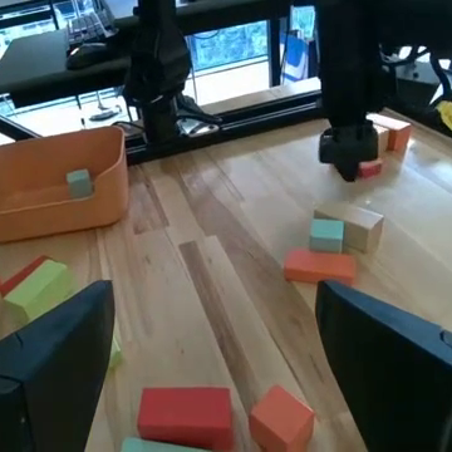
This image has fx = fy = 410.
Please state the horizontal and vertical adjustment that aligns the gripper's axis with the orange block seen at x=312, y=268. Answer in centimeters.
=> 11.0 centimeters right / 11.3 centimeters down
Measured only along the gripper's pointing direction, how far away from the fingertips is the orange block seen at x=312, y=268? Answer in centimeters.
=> roughly 24.3 centimeters
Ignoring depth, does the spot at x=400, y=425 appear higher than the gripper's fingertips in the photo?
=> no
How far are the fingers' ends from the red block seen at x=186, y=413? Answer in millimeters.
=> roughly 187 millimeters
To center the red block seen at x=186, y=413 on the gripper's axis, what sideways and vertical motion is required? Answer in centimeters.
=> 0.7 centimeters left / 15.1 centimeters down
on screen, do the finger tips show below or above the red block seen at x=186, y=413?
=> above
